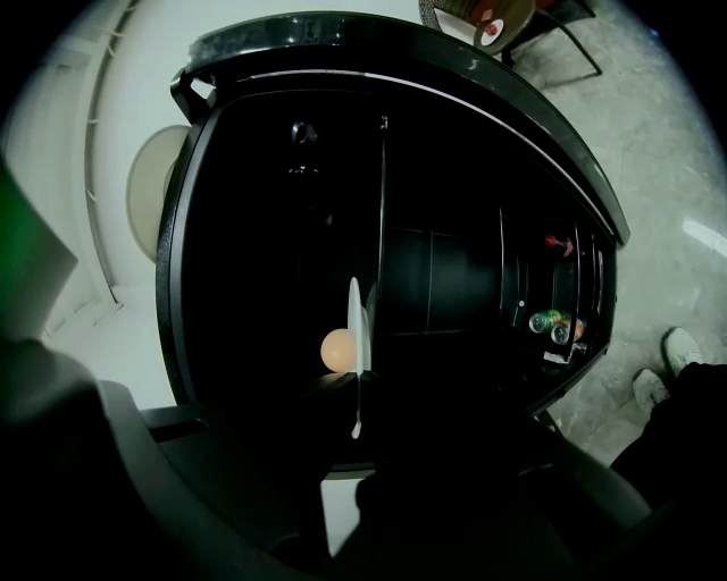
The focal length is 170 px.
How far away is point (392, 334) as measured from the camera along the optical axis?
0.44m

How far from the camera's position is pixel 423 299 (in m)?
0.44

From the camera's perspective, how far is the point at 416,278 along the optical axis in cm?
43.1

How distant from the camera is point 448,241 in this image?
0.43 metres

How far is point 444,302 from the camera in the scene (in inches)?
17.53

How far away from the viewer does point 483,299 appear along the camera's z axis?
46.1 centimetres

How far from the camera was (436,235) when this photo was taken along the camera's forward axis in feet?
1.40
